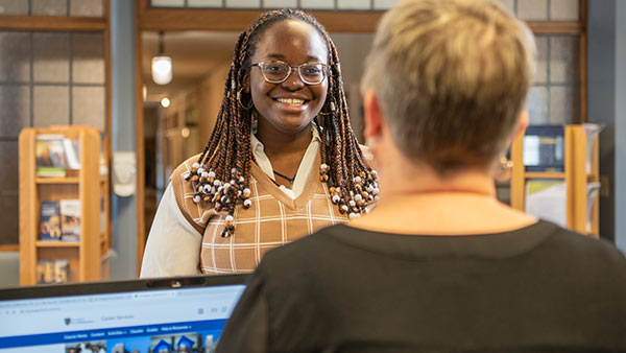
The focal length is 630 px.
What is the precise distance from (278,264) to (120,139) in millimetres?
3432

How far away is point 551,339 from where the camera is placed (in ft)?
1.67

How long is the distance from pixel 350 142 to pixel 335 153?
73mm

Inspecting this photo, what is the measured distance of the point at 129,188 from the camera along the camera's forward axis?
3686mm

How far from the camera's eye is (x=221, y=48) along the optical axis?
259 inches

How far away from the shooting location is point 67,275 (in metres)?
3.34

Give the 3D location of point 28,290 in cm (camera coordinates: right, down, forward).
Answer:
(-36, 14, 79)

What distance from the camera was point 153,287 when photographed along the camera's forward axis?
32.6 inches

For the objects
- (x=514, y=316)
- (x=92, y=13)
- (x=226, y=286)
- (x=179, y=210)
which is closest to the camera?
(x=514, y=316)

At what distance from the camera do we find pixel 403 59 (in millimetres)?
532

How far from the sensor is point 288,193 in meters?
1.33

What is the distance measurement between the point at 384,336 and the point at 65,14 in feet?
12.3

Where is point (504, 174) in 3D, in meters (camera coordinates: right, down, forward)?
(0.21, 0.00, 0.70)

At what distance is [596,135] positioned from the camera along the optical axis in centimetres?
373

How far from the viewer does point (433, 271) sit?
504 mm

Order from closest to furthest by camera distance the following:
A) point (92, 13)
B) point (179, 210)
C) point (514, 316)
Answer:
point (514, 316) → point (179, 210) → point (92, 13)

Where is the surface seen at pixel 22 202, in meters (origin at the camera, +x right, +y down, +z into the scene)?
(-1.50, 0.13, 3.24)

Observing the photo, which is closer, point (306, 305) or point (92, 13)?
point (306, 305)

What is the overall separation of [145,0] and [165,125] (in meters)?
9.80

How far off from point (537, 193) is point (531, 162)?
7.3 inches

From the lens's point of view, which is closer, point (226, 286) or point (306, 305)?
point (306, 305)

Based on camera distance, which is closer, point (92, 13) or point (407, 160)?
point (407, 160)

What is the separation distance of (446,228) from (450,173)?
6 cm
